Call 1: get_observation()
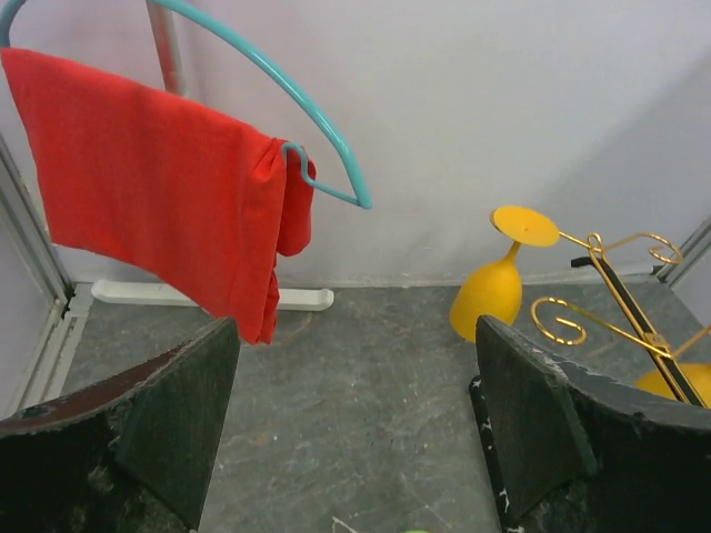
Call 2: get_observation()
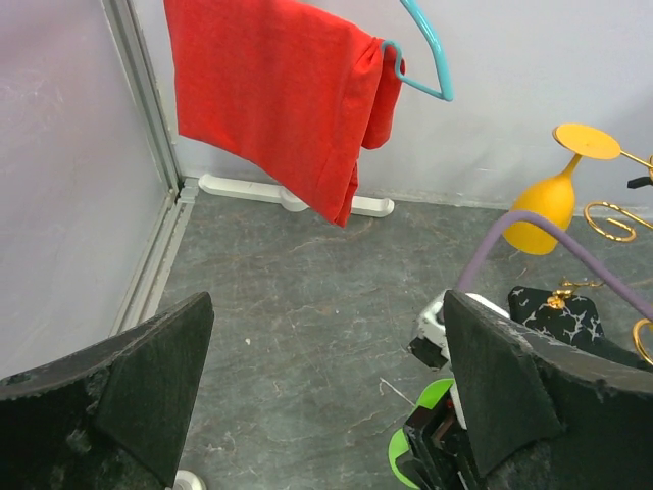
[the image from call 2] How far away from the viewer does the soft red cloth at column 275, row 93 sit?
That's 459 mm.

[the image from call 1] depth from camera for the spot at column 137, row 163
That's 396 mm.

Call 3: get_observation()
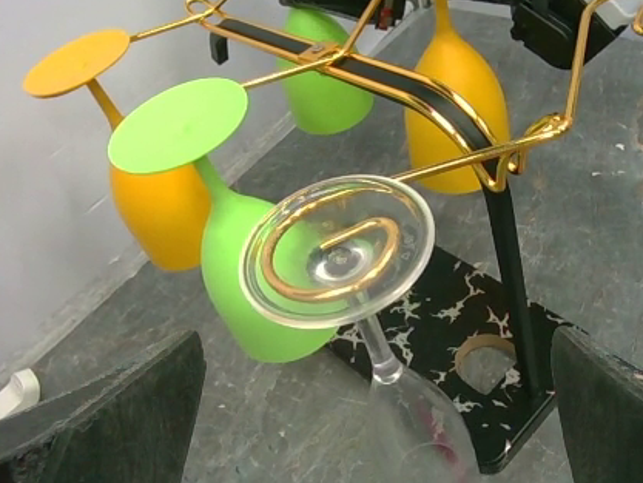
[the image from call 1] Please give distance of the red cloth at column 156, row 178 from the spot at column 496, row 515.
Roughly 549 mm.

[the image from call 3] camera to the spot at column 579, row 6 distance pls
Its depth is about 419 mm.

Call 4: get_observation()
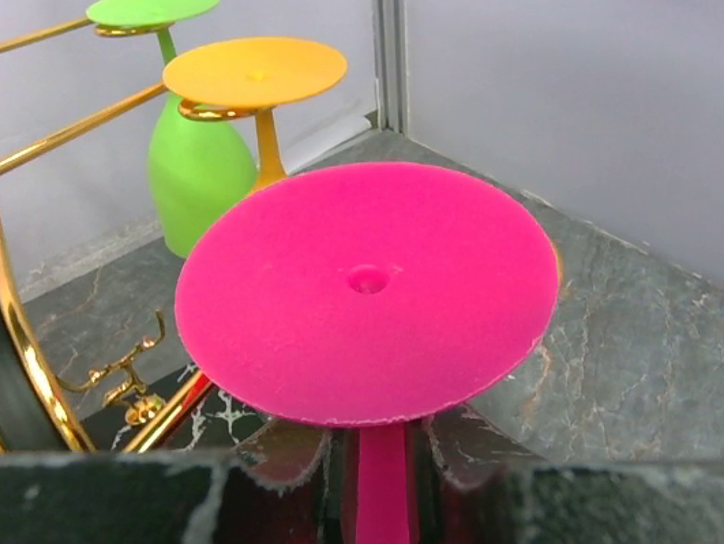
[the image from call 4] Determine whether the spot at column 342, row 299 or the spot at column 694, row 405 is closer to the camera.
The spot at column 342, row 299 is nearer.

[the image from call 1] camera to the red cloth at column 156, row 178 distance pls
It's 396 mm away.

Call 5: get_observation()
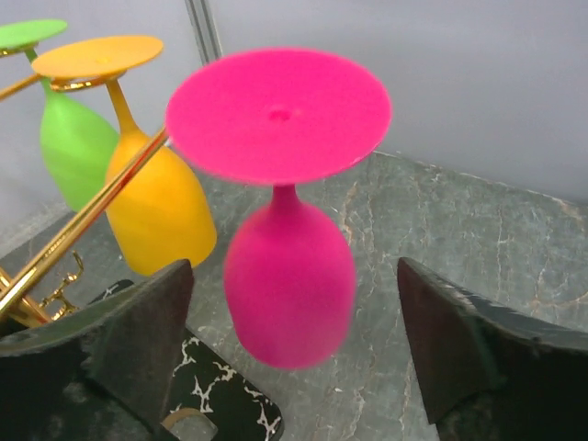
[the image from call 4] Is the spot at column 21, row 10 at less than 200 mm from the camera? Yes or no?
no

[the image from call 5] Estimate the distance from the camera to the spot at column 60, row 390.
About 66 mm from the camera.

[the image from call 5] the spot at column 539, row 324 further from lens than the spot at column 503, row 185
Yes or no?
no

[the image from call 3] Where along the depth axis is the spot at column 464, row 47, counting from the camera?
Depth: 423 mm.

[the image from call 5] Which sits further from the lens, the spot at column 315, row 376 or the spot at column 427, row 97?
I'd go with the spot at column 427, row 97.

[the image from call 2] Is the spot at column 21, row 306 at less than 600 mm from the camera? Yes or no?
yes

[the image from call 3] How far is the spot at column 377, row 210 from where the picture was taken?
219 mm, roughly.

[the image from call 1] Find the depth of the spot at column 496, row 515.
536 mm or so.

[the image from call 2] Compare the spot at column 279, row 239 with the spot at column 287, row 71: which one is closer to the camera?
That's the spot at column 287, row 71.

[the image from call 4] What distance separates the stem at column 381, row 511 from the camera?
I'd say 110 mm.

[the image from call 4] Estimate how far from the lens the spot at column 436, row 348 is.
About 92 mm.

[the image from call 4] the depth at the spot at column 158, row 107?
Estimated at 566 mm.

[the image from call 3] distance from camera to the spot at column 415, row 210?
About 207 mm from the camera.

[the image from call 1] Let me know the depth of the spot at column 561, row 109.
596 mm or so.

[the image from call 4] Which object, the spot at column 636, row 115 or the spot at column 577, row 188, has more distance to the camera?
The spot at column 577, row 188, by depth.

